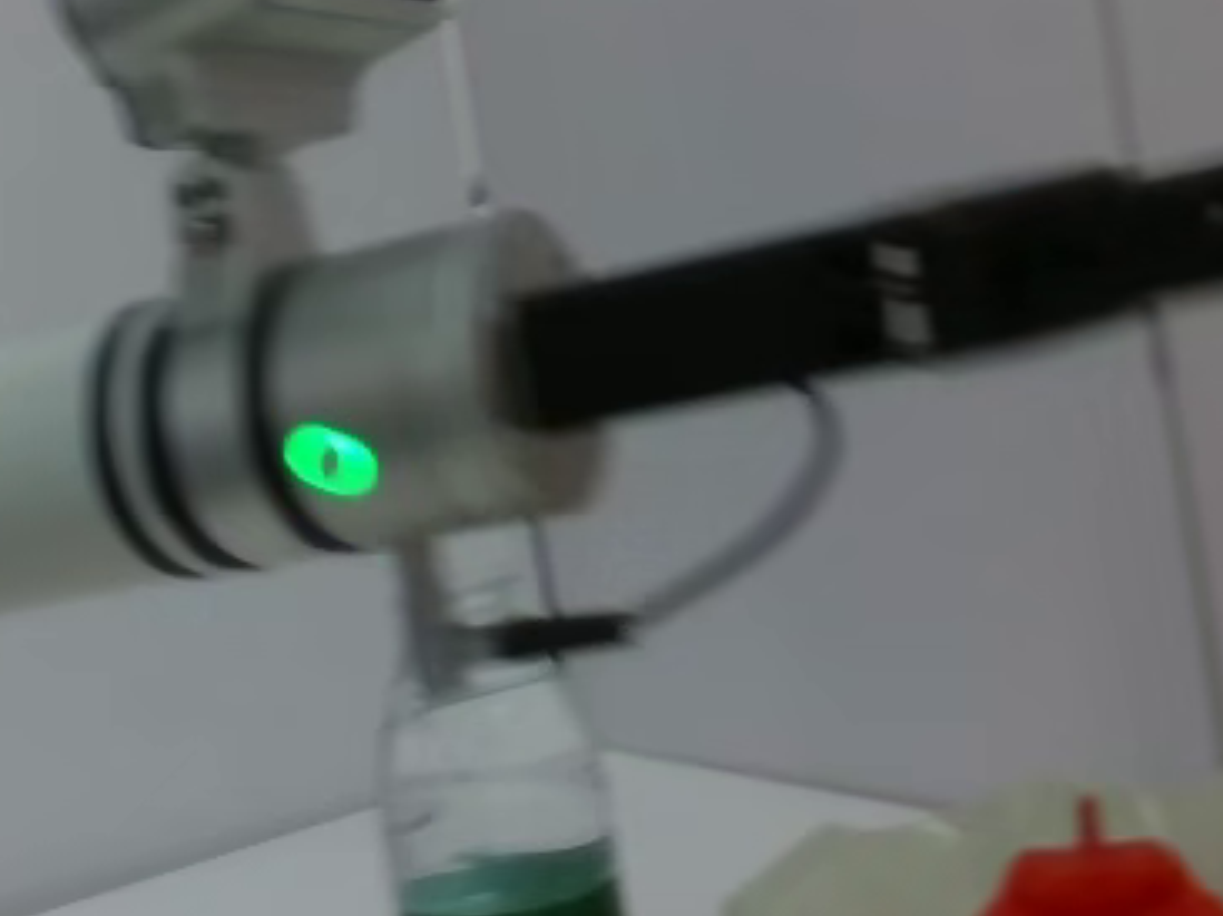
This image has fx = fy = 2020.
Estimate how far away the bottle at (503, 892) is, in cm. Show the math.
True size ≈ 5.7 cm
Edge pixels: (398, 909), (615, 875)
Size in pixels = √((615 − 398)² + (909 − 875)²) = 220 px
Depth = focal length × true size ÷ size in pixels = 2020 × 5.7 ÷ 220 = 52.3 cm
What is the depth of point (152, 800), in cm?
93.8
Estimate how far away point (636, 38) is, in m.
0.894
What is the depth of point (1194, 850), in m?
0.577
